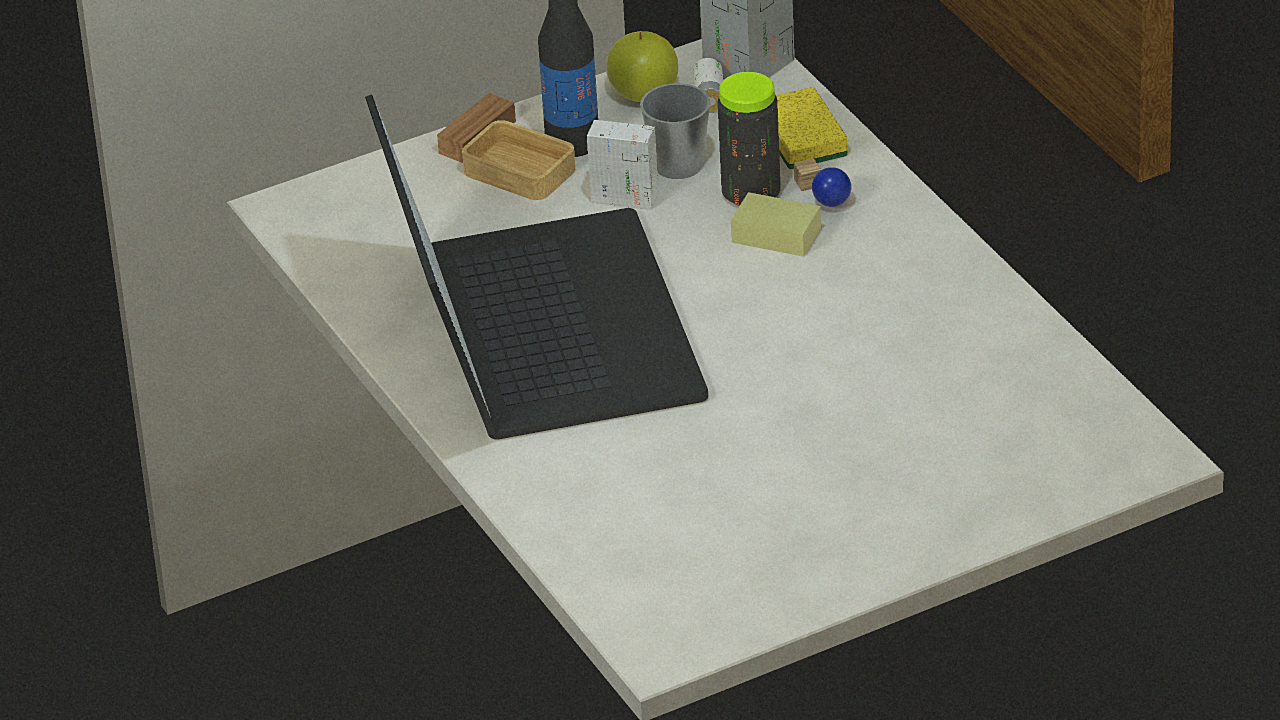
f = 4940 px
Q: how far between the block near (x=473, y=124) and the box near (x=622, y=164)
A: approx. 0.21m
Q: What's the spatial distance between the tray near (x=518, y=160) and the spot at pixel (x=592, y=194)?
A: approx. 0.12m
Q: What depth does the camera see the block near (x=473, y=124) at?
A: approx. 5.44m
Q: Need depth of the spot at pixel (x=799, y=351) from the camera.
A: approx. 5.13m
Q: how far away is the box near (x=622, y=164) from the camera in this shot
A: approx. 5.31m
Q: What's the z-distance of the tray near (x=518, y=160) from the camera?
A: approx. 5.42m
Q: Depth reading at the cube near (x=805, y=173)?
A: approx. 5.34m
